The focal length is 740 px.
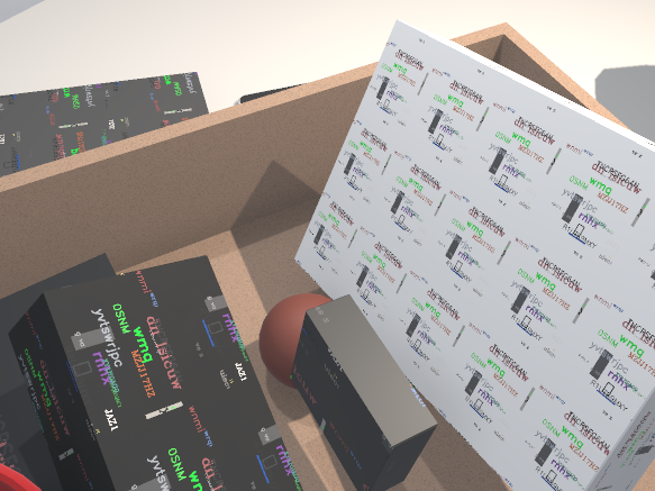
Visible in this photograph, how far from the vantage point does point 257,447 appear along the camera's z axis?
0.377 metres

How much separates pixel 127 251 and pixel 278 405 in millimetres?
167

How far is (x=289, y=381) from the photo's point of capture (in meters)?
0.490

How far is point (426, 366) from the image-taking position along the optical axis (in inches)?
17.40

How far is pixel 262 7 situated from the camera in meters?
0.821

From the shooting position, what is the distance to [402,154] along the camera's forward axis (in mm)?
472

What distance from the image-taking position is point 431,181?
0.451 metres

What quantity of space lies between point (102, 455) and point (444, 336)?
20.2cm

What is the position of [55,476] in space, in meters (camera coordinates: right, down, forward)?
(-0.150, 0.127, 0.406)

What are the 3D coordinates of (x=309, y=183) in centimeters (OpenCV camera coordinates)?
(-1.5, -5.2, 62.2)

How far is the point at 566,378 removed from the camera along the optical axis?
0.370 m

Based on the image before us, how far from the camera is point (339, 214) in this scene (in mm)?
514

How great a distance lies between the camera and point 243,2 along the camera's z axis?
82.3cm

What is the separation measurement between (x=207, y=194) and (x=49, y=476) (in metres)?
0.238

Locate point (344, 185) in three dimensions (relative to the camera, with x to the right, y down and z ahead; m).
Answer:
(0.012, -0.041, 0.513)

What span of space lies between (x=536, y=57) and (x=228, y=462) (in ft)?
1.338
